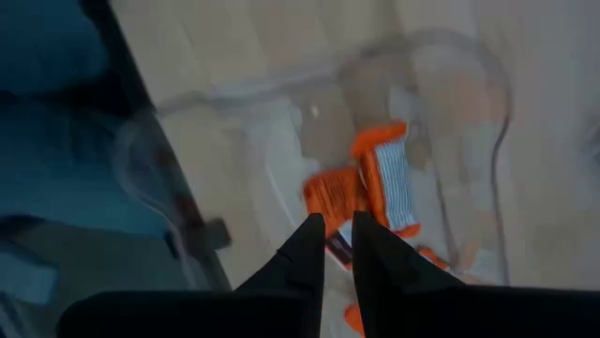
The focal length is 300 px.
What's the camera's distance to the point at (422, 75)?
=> 8.1 in
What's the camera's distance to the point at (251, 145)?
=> 9.4 in
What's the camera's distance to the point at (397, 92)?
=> 8.3 in
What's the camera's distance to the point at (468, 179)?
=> 8.5 in
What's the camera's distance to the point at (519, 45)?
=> 7.5 in
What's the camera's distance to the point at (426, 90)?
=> 8.1 in
